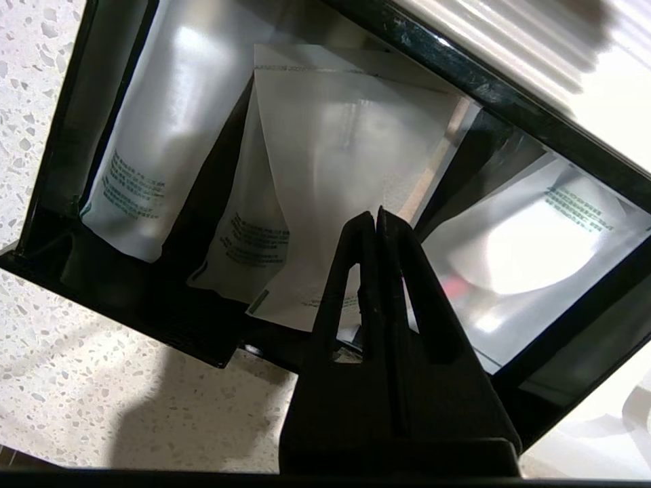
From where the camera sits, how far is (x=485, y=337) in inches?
7.41

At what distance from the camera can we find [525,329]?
184 mm

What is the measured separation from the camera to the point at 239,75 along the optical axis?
14.7 cm

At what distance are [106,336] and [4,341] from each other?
0.171 feet

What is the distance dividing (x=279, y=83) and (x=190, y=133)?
0.036 meters

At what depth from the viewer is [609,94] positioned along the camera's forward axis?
0.341ft

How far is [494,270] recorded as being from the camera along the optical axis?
170 millimetres

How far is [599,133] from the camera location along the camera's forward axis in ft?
0.353

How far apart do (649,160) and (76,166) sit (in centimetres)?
17.4

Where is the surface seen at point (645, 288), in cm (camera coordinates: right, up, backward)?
(12.3, -1.7, -16.5)

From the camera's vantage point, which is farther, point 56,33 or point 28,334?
point 28,334

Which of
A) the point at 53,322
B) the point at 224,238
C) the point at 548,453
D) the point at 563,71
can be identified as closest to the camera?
the point at 563,71

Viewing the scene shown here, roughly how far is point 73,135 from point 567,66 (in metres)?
0.140

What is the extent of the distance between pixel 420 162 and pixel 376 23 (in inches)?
2.33

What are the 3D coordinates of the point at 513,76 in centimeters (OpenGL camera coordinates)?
(4.4, 3.9, -10.3)

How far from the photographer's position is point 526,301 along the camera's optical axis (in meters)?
0.175

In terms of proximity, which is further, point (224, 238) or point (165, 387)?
point (165, 387)

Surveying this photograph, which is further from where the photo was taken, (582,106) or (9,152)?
(9,152)

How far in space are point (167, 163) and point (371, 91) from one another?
72mm

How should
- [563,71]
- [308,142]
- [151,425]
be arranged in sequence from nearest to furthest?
[563,71] → [308,142] → [151,425]

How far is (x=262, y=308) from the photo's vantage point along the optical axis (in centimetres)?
16.7

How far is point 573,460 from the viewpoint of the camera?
0.943 ft

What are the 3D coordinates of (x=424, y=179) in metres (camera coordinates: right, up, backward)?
(0.036, 0.023, -0.160)
